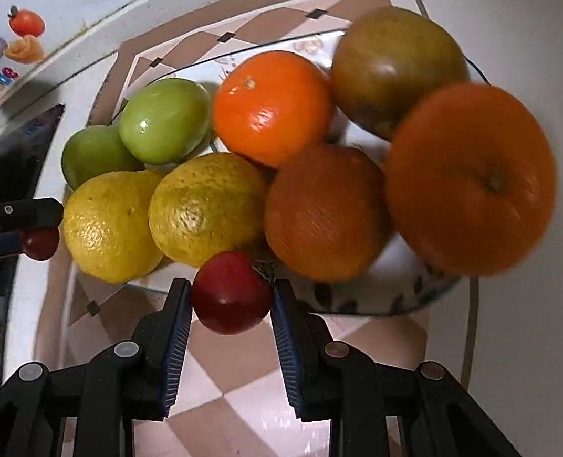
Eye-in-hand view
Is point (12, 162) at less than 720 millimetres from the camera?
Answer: Yes
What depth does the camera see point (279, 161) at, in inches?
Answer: Around 5.8 inches
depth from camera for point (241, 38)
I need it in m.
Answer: Around 0.235 metres
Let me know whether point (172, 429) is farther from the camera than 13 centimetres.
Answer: Yes
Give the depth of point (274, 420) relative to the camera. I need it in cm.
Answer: Around 14.9 centimetres
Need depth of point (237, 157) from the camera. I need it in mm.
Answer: Around 143 millimetres
